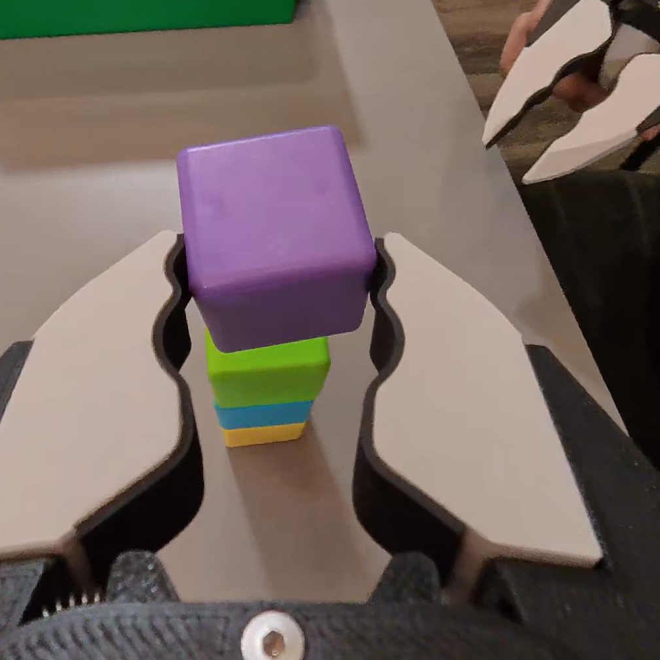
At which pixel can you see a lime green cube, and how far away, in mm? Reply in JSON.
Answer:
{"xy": [268, 365], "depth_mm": 172}

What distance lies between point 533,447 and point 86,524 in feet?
0.198

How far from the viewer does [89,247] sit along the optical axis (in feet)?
1.052

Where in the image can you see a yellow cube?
[263,433]

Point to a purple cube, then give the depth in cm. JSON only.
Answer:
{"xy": [269, 201], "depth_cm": 11.7}

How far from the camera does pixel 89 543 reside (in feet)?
0.208

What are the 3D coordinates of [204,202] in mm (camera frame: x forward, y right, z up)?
(116, -29, 30)

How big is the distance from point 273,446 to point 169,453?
223 mm

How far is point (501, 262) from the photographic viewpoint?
1.162ft

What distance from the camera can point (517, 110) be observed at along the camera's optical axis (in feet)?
0.955

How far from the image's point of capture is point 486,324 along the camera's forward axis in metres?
0.100

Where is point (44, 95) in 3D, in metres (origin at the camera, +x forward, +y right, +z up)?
(0.360, -0.212, 0.174)

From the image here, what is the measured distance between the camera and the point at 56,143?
34.6cm

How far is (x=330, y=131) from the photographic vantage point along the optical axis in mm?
126

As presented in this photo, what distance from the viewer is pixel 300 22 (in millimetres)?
420
